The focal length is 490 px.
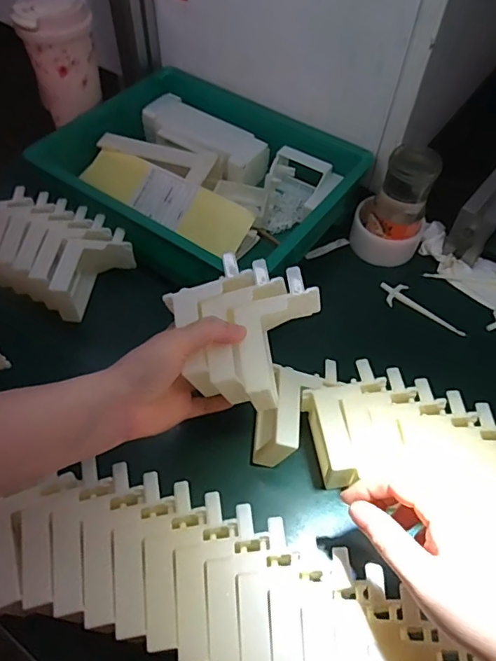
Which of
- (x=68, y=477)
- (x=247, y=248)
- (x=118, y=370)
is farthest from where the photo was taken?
(x=247, y=248)

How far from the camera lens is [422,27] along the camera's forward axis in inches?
19.23

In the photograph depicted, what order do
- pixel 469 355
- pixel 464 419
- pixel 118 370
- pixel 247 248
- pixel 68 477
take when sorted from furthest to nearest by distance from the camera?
pixel 247 248 > pixel 469 355 > pixel 464 419 > pixel 68 477 > pixel 118 370

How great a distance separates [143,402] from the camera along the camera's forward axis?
0.342 m

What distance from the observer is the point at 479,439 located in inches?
16.54

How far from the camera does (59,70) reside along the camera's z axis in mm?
611

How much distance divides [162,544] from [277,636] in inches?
4.00

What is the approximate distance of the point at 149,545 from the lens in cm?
36.0

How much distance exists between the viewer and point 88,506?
375 millimetres

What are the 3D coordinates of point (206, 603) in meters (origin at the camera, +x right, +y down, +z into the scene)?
(-0.029, 0.190, 0.339)

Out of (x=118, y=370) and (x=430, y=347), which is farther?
(x=430, y=347)

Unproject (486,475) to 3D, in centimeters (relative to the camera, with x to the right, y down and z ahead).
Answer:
(19.8, 12.0, 40.3)

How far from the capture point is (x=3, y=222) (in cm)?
56.2

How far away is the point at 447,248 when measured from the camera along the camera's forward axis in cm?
61.1

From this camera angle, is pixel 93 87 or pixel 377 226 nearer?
pixel 377 226

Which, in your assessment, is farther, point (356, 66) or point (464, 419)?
point (356, 66)

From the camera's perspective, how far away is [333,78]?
58.4 cm

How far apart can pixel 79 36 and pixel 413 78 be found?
0.403 m

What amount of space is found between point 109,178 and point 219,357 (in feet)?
1.289

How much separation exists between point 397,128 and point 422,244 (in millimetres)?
143

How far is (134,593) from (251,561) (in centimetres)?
8.6

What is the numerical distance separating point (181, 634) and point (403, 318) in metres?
0.388

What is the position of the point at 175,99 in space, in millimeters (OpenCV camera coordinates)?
(-109, -347, 729)
